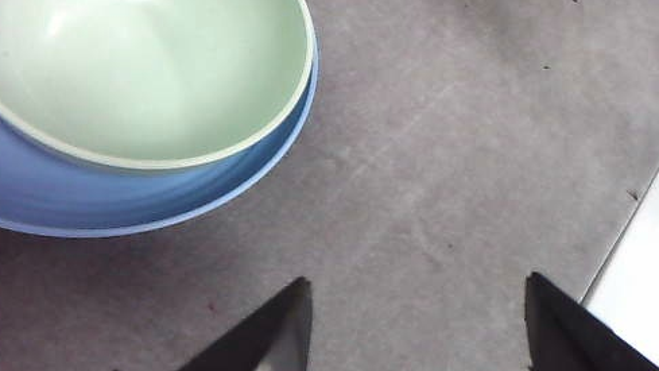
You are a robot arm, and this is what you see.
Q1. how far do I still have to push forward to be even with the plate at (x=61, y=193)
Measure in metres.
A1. Approximately 0.108 metres.

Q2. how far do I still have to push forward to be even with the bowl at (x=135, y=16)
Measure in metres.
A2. Approximately 0.192 metres.

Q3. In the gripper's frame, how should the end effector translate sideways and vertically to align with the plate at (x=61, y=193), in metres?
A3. 0.138 metres to the left / 0.028 metres down.

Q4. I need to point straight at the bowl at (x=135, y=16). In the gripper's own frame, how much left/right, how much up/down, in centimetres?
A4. 13.7 centimetres to the left / 2.6 centimetres up.

